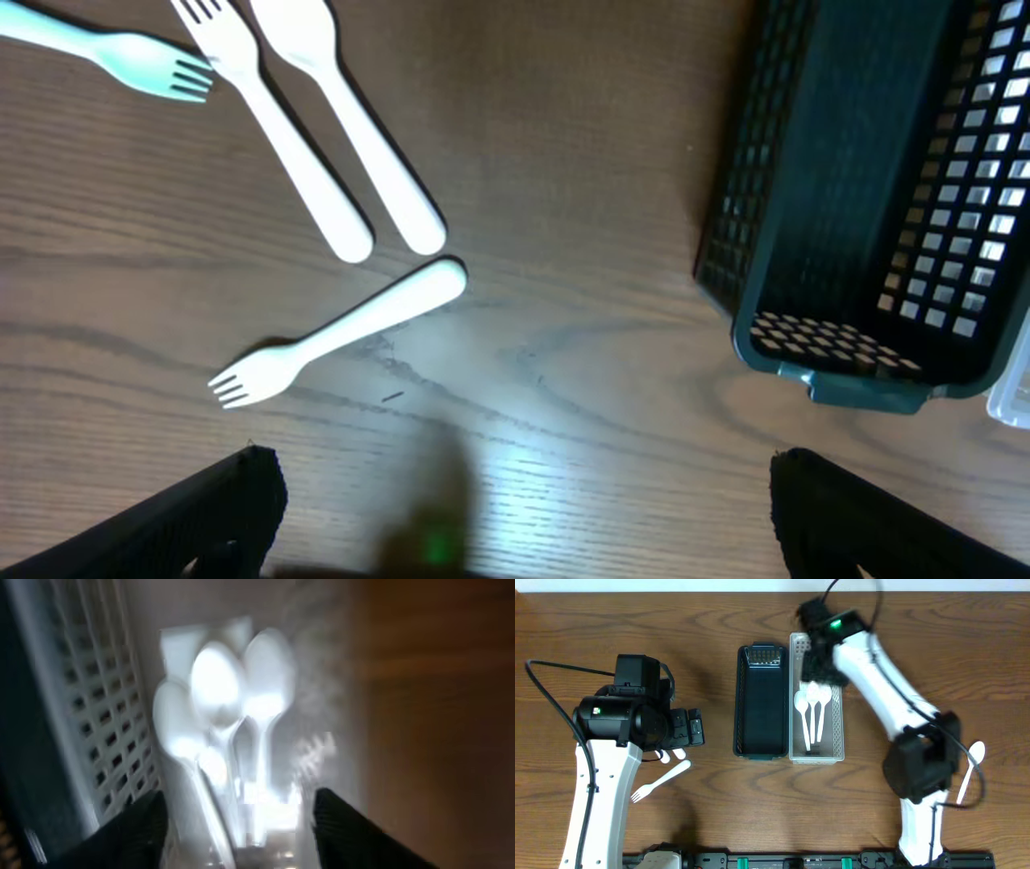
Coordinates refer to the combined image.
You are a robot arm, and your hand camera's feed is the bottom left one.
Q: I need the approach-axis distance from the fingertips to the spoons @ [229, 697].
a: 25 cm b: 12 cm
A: b
